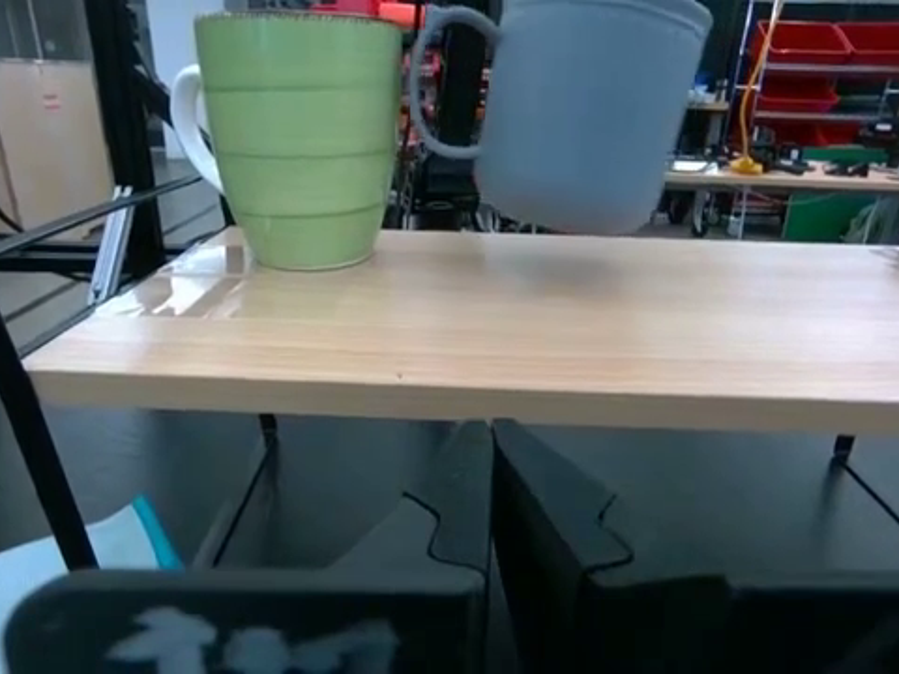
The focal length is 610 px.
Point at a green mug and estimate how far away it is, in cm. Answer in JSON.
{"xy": [294, 75], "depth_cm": 23.9}
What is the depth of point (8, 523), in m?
0.346
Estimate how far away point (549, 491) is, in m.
0.075
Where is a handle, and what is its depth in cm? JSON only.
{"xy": [182, 87], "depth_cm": 29.5}
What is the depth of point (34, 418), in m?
0.195
